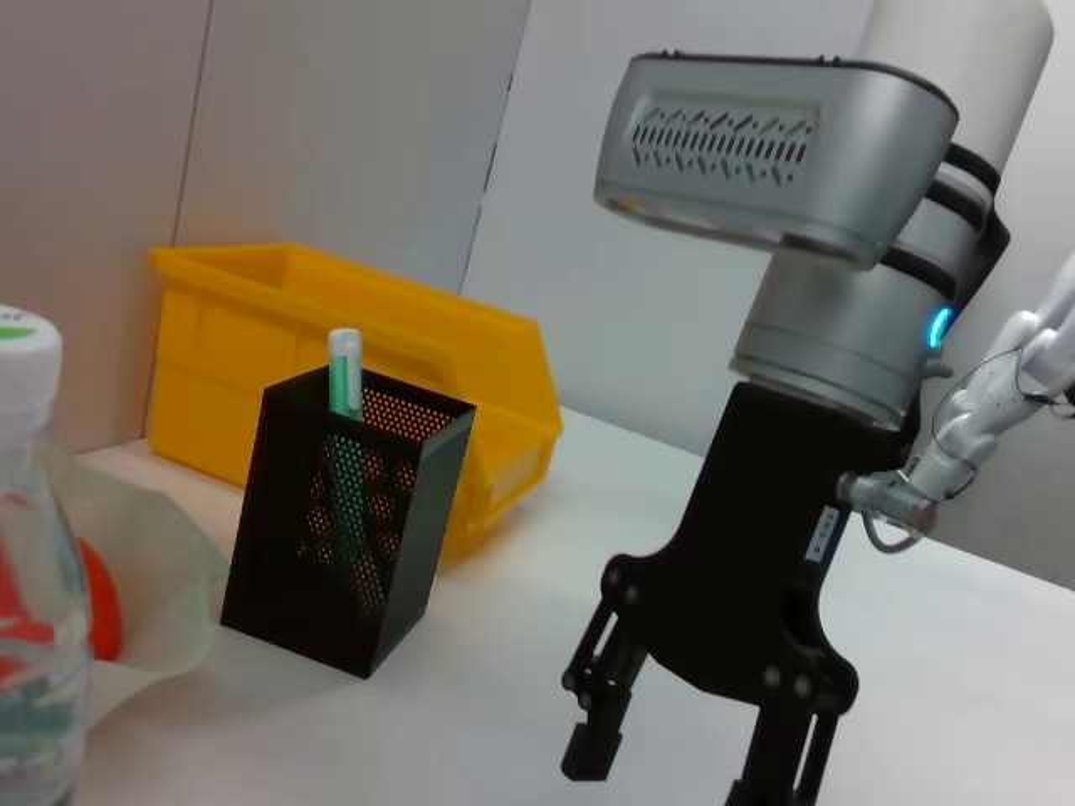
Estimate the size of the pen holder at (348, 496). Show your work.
Real size ≈ 13.1 cm
Edges: (305, 655), (376, 376)
Apparent size = √((376 − 305)² + (655 − 376)²) = 288 px
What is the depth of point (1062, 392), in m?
1.842
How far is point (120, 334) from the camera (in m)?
0.577
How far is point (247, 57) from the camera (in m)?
0.597
